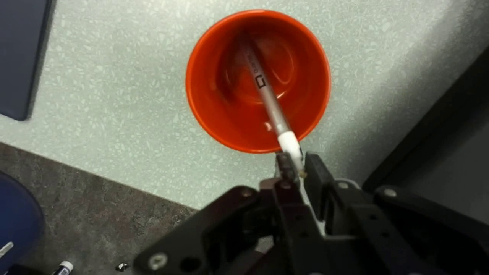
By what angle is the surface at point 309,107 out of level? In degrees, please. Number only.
84

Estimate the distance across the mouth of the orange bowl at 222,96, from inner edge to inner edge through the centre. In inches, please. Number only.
3.2

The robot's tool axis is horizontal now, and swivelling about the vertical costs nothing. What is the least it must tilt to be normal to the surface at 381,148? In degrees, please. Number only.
90

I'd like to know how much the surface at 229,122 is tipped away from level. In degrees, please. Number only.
86

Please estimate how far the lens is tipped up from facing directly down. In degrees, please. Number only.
23

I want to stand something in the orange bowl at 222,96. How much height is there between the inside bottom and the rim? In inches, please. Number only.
3.1

